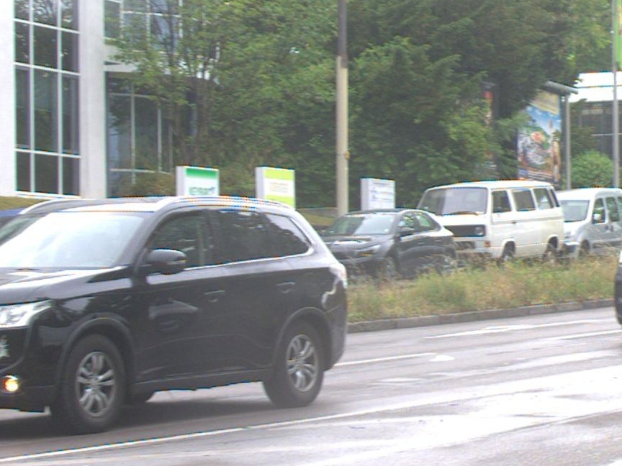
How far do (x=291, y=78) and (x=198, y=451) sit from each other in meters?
37.8

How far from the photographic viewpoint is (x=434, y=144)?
58493mm

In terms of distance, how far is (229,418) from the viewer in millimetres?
18162

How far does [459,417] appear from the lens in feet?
58.6

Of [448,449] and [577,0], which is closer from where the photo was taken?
[448,449]

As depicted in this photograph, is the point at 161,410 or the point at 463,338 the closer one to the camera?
the point at 161,410

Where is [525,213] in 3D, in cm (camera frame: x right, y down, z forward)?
(428, -39, 4927)

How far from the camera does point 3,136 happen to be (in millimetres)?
48037

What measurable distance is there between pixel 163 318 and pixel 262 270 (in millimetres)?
1301

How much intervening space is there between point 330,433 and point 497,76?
142 feet

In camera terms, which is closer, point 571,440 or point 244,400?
point 571,440

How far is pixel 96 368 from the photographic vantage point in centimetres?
1672

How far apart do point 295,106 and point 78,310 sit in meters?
43.8

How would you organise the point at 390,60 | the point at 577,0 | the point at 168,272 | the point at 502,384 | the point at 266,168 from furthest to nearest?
the point at 577,0 → the point at 390,60 → the point at 266,168 → the point at 502,384 → the point at 168,272

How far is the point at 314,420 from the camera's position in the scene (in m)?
17.8

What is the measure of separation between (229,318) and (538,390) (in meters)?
3.65

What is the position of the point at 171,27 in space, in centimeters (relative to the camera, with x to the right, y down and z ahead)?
(-298, -437, 5297)

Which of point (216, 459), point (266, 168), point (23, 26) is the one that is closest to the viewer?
point (216, 459)

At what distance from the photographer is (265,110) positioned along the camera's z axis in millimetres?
60681

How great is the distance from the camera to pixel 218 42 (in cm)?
5115

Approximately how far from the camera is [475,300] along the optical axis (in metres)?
35.0

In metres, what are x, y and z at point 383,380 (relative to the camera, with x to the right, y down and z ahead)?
(0.65, 1.33, 22.23)

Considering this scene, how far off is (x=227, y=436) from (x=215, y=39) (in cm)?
3466
